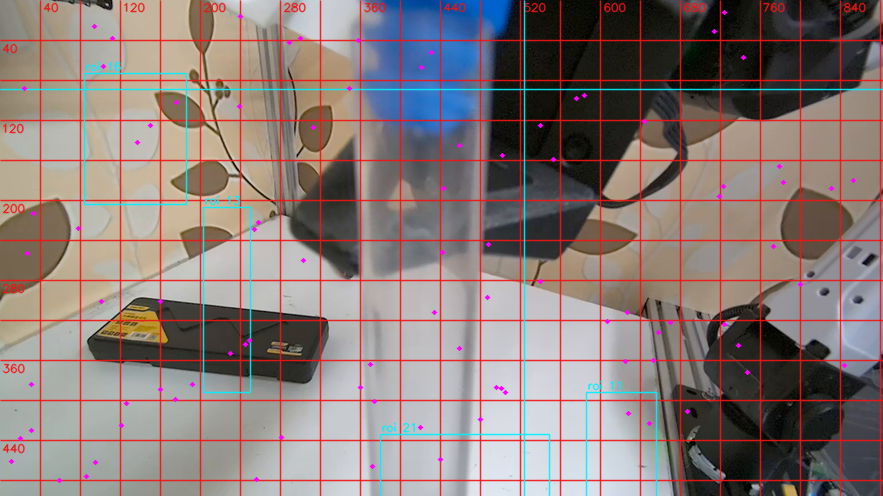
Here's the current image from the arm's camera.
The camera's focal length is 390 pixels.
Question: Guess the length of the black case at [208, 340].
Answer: Probably 25.0 cm.

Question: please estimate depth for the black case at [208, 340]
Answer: That's 43.7 cm.

